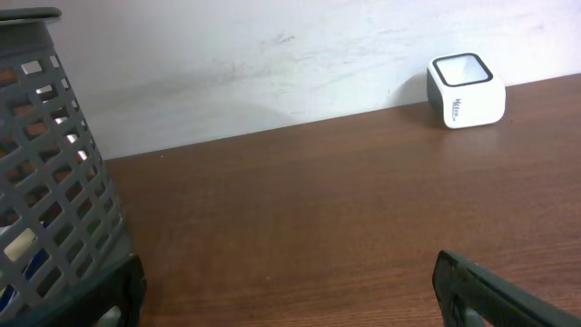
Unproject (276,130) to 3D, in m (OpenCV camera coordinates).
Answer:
(-0.034, -0.073, 0.633)

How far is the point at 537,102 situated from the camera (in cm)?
49.7

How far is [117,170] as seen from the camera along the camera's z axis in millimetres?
635

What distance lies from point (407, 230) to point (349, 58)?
0.366 metres

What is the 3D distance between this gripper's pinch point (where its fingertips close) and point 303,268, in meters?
0.226

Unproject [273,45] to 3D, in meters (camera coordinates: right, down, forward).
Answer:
(-0.035, -0.225, 0.558)

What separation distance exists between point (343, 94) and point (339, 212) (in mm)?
310

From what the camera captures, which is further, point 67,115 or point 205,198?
point 205,198

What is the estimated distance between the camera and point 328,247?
1.064 ft

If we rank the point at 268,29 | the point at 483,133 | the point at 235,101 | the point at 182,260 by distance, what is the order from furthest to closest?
1. the point at 235,101
2. the point at 268,29
3. the point at 483,133
4. the point at 182,260

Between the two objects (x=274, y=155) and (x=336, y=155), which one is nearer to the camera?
(x=336, y=155)

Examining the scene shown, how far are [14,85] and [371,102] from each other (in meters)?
0.539

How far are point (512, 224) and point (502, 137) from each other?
0.189m

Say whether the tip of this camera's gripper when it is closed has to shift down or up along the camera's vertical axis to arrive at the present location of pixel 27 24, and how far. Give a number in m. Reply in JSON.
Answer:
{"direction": "up", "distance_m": 0.154}

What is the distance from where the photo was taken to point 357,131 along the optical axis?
550 mm

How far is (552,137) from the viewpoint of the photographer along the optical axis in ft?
1.333

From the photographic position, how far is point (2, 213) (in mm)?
222

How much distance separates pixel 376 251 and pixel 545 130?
33.5 cm

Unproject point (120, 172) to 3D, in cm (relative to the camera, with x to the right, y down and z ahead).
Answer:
(-36.5, 1.7, 62.2)

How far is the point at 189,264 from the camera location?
13.67 inches

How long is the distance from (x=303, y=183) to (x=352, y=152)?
0.348ft

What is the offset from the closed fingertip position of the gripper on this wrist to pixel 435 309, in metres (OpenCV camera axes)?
(0.120, 0.086, 0.147)

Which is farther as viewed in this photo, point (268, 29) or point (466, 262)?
point (268, 29)

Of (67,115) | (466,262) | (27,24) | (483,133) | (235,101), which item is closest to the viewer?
(466,262)

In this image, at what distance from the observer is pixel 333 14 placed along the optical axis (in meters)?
0.526

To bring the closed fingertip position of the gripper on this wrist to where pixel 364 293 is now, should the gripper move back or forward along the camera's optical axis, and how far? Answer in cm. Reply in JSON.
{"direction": "forward", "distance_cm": 17.3}

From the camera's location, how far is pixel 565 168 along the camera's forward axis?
0.351m
